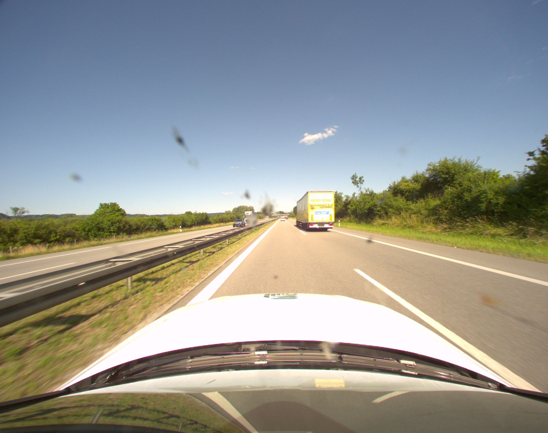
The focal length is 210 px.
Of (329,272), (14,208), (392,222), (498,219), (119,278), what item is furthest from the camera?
(14,208)

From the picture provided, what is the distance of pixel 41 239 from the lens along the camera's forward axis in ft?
72.3

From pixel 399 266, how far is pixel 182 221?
2043 inches

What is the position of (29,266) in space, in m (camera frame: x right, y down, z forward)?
(-10.61, 2.14, 8.78)

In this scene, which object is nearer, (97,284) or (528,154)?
(97,284)

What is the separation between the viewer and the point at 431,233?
15195 millimetres

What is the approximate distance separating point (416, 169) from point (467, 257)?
2234cm

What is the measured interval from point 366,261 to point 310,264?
1.98 metres

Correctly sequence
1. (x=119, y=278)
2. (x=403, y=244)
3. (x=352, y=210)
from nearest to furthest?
(x=119, y=278) < (x=403, y=244) < (x=352, y=210)

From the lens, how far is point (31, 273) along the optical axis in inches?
277

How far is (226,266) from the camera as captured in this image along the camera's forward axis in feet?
21.2

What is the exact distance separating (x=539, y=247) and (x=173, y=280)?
540 inches

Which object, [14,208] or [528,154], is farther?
[14,208]

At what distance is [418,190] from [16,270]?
3052 centimetres

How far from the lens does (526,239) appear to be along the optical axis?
9.59 meters

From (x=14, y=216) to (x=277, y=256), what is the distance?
83.3m

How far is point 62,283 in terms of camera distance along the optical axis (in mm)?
2725

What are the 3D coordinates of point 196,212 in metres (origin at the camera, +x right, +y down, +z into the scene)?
(-26.18, -1.01, 65.65)

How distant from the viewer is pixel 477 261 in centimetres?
662

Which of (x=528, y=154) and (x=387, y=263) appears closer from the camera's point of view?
(x=387, y=263)

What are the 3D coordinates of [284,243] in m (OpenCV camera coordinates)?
(0.40, 1.63, 11.83)

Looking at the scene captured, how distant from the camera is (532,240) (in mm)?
9446

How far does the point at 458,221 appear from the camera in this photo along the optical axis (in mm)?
14273
